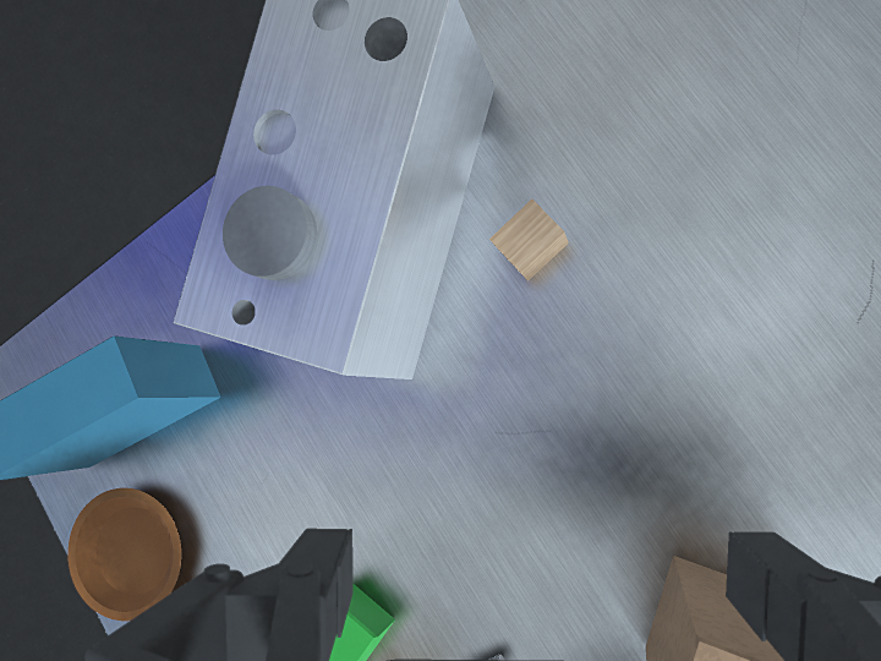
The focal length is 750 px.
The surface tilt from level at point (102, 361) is 0 degrees.
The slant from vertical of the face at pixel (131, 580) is 90 degrees.
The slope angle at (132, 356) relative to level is 90 degrees.
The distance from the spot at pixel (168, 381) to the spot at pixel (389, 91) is 5.7 in.
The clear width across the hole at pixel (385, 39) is 0.6 in.
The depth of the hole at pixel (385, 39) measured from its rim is 0.8 in.
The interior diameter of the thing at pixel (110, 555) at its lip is 1.9 in.
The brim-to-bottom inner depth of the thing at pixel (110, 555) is 0.3 in.
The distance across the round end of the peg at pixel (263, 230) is 1.1 in.
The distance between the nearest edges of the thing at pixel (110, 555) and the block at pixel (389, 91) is 3.4 in.
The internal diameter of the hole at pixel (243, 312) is 0.3 in.
